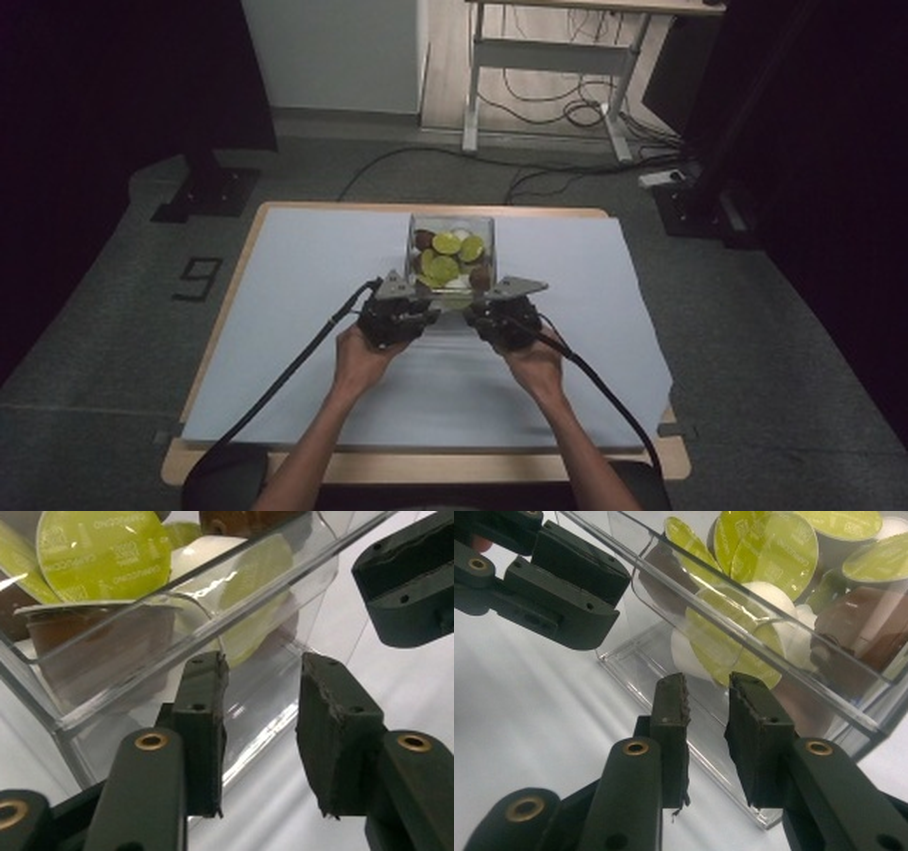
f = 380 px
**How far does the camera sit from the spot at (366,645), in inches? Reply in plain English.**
9.5 inches from the camera.

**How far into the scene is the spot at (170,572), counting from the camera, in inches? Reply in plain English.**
Looks like 6.1 inches.

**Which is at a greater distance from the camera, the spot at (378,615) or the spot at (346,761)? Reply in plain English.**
The spot at (378,615) lies farther out.

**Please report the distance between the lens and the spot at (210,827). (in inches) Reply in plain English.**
Looks like 6.5 inches.

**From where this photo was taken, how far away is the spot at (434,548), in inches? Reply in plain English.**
Estimated at 5.1 inches.

